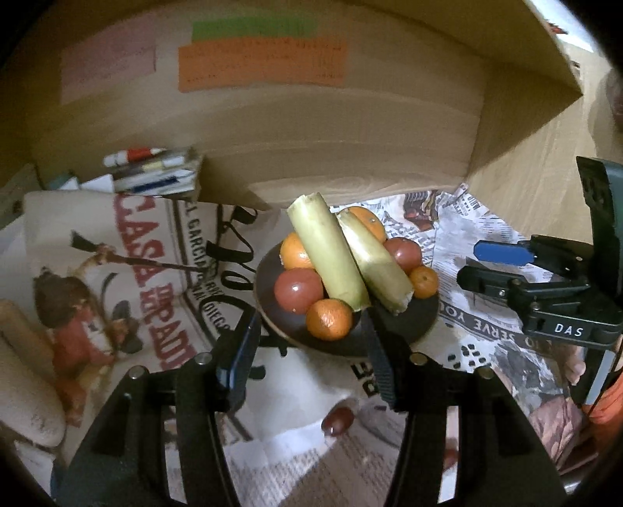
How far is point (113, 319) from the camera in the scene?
170 millimetres

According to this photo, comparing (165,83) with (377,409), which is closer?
(377,409)

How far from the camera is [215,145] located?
260mm

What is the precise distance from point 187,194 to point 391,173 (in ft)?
1.045

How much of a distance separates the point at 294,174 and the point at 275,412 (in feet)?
0.940

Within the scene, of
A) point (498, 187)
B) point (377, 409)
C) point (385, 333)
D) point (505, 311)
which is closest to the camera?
point (385, 333)

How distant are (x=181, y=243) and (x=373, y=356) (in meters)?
0.186

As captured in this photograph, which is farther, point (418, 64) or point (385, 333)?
point (418, 64)

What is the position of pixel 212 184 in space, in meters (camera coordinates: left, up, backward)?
(0.132, 0.088, -0.289)

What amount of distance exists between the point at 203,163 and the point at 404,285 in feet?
0.890

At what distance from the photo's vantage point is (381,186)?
1.258ft

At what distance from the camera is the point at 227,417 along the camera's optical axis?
0.144 metres

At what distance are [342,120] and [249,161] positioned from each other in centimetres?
13.7

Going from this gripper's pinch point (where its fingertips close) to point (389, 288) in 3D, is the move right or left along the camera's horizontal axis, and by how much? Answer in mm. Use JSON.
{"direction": "right", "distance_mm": 72}

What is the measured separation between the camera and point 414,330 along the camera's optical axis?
0.196 metres

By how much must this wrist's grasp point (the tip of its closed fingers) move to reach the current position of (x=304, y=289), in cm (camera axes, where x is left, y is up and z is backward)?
(0.6, 0.3, -6.8)

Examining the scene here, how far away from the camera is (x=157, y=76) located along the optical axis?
17.5 centimetres

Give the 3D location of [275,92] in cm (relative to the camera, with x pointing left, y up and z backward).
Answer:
(4.3, 19.3, -24.2)

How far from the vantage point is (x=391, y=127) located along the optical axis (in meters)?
0.318

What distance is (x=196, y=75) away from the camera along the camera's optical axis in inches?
7.65

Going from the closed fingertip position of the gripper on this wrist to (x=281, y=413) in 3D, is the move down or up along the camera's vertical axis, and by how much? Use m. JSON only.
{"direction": "down", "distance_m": 0.089}

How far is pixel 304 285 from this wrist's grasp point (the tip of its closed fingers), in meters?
0.069

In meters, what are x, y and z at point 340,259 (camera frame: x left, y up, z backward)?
(-0.024, -0.007, -0.203)

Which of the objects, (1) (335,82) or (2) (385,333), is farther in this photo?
(1) (335,82)

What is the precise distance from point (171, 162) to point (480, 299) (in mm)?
399

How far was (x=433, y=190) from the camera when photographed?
16.80 inches

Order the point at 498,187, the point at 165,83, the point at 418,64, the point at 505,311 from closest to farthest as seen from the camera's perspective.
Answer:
the point at 165,83, the point at 505,311, the point at 418,64, the point at 498,187
